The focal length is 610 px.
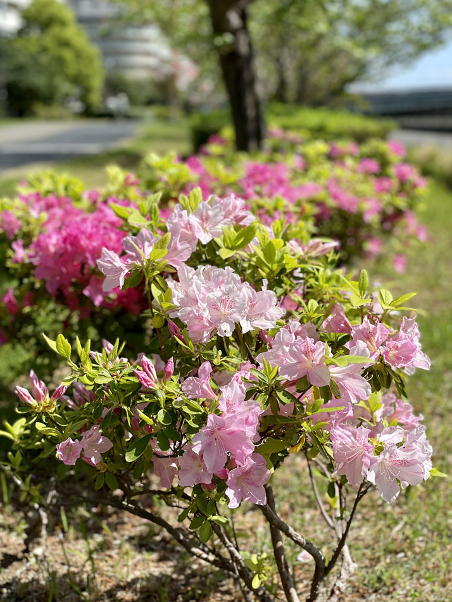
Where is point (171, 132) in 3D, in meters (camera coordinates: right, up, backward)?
(-2.42, 7.44, -27.00)

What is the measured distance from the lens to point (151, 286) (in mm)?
1495

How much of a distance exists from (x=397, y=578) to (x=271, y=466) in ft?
3.27

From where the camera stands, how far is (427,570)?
6.90ft

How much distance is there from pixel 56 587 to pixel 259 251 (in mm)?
1378

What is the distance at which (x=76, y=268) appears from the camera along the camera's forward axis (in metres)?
2.23

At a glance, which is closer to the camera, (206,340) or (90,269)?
(206,340)

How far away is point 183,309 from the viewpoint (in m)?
1.37

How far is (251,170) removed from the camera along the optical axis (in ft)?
12.5

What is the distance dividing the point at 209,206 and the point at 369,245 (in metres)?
3.31

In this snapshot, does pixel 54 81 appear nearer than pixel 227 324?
No

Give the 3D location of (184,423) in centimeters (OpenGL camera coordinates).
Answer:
(-9, -28, -139)

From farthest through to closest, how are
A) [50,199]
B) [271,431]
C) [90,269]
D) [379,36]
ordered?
[379,36], [50,199], [90,269], [271,431]

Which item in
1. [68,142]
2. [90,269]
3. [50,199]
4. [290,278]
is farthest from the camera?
[68,142]

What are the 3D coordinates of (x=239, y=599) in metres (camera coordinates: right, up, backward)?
(0.05, -1.01, -2.06)

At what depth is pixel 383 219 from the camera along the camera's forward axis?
5.03 m

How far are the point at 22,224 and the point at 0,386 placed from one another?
1.43 metres

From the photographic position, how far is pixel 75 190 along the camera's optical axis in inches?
115

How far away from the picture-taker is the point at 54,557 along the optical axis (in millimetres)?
2295

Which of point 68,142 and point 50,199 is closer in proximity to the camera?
point 50,199

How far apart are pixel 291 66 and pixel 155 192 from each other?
1718 cm

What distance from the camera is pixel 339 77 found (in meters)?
17.8

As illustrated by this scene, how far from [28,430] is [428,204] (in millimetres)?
8977
